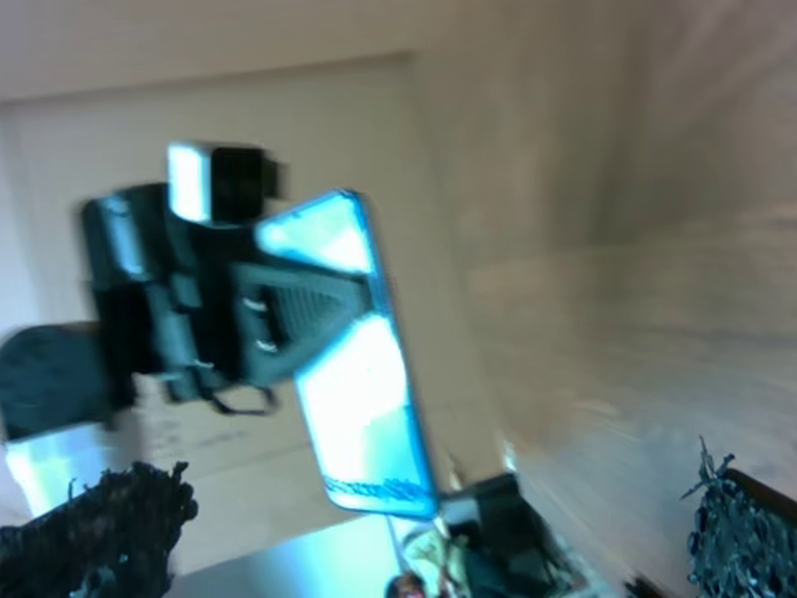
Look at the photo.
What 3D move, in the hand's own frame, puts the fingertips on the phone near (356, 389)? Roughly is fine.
The TCP reaches the phone near (356, 389) after a tool-frame translation of 5 centimeters to the left, 8 centimeters down and 15 centimeters forward.

